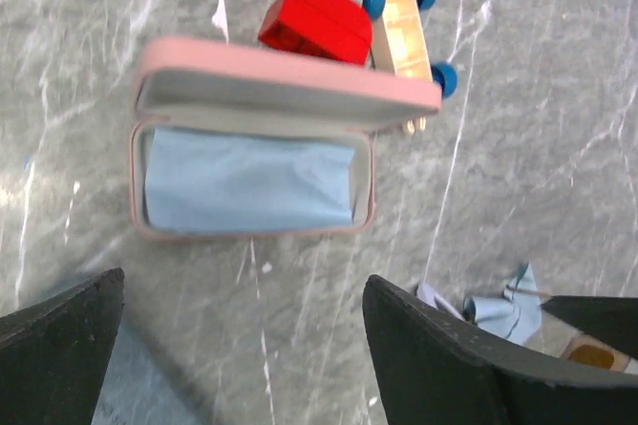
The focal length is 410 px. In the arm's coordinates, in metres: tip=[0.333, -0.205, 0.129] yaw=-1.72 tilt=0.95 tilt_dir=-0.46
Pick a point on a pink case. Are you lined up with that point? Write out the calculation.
Pink case: pixel (216, 86)
Spot straight below the gripper: (174, 258)
Gap right in the picture ≈ 0.003 m
Gap up in the picture ≈ 0.085 m
Picture right, in the arm's axes = (cos(yaw), sin(yaw)) = (cos(-1.72), sin(-1.72)) = (-0.149, -0.989)
Picture up, in the arm's axes = (-sin(yaw), cos(yaw)) = (0.989, -0.149)
Move = gap right × picture right + gap up × picture up = 0.003 × (-0.149, -0.989) + 0.085 × (0.989, -0.149) = (0.084, -0.016) m
Target = tip + move = (0.333, -0.205) + (0.084, -0.016) = (0.417, -0.221) m
Length of the move = √(0.084² + (-0.016)²) = 0.086 m
Lined up (within 0.02 m)? 0.086 ≥ 0.02, so no
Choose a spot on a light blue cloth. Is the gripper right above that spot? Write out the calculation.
Light blue cloth: pixel (230, 183)
Spot straight below the gripper: (174, 258)
Gap right in the picture ≈ 0.032 m
Gap up in the picture ≈ 0.047 m
Picture right, in the arm's axes = (cos(yaw), sin(yaw)) = (cos(-1.72), sin(-1.72)) = (-0.149, -0.989)
Picture up, in the arm's axes = (-sin(yaw), cos(yaw)) = (0.989, -0.149)
Move = gap right × picture right + gap up × picture up = 0.032 × (-0.149, -0.989) + 0.047 × (0.989, -0.149) = (0.042, -0.039) m
Target = tip + move = (0.333, -0.205) + (0.042, -0.039) = (0.375, -0.244) m
Length of the move = √(0.042² + (-0.039)²) = 0.057 m
Lined up (within 0.02 m)? 0.057 ≥ 0.02, so no
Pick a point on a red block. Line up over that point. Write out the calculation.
Red block: pixel (311, 28)
Spot straight below the gripper: (174, 258)
Gap right in the picture ≈ 0.071 m
Gap up in the picture ≈ 0.140 m
Picture right, in the arm's axes = (cos(yaw), sin(yaw)) = (cos(-1.72), sin(-1.72)) = (-0.149, -0.989)
Picture up, in the arm's axes = (-sin(yaw), cos(yaw)) = (0.989, -0.149)
Move = gap right × picture right + gap up × picture up = 0.071 × (-0.149, -0.989) + 0.140 × (0.989, -0.149) = (0.128, -0.091) m
Target = tip + move = (0.333, -0.205) + (0.128, -0.091) = (0.461, -0.296) m
Length of the move = √(0.128² + (-0.091)²) = 0.157 m
Already lined up (within 0.02 m)? 0.157 ≥ 0.02, so no
